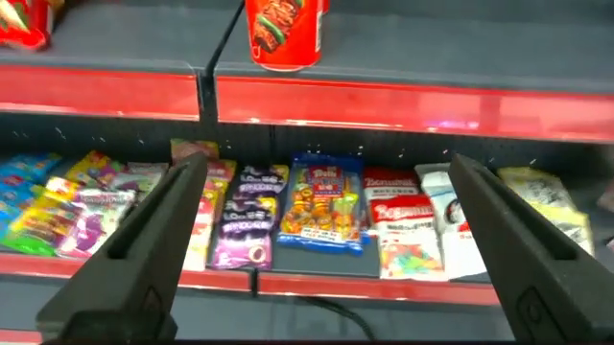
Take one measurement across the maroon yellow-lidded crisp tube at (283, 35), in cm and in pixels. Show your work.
Actual span ≈ 5.8 cm
Edge pixels: (249, 35), (319, 35)
Span in the image = 319 - 249 = 70 px
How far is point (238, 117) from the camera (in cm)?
27.9
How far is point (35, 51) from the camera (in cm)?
29.0
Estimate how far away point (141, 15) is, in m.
0.35
